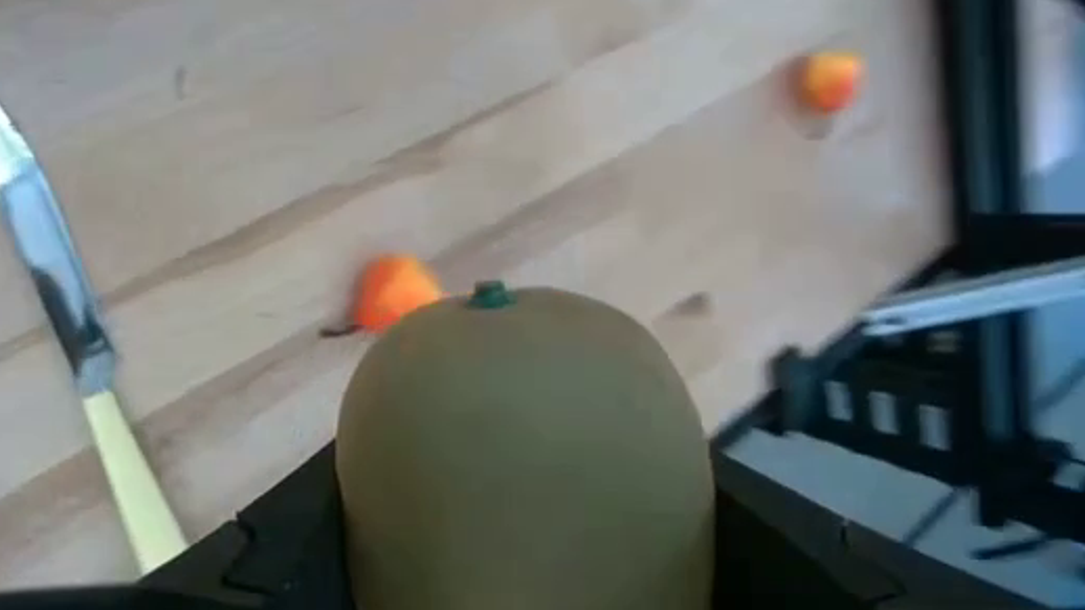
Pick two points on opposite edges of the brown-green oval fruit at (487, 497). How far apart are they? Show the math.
True size ~ 4.4 cm
Endpoints: (344, 497), (713, 497)
Size in the image = 713 - 344 = 369 px
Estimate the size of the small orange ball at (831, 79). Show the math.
True size ~ 3.4 cm
Endpoints: (831, 51), (831, 112)
Size in the image = 112 - 51 = 61 px
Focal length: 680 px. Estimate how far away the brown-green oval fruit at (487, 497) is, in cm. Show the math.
Depth = focal length * true size / size in the image = 680 * 4.4 / 369 = 8.1 cm
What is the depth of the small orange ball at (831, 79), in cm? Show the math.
Depth = focal length * true size / size in the image = 680 * 3.4 / 61 = 37.9 cm
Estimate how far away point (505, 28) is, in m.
0.30
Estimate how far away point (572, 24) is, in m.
0.32
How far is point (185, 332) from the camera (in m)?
0.26
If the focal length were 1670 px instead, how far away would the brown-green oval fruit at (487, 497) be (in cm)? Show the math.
Depth = focal length * true size / size in the image = 1670 * 4.4 / 369 = 19.9 cm
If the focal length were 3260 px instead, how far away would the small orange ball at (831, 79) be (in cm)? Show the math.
Depth = focal length * true size / size in the image = 3260 * 3.4 / 61 = 181.7 cm
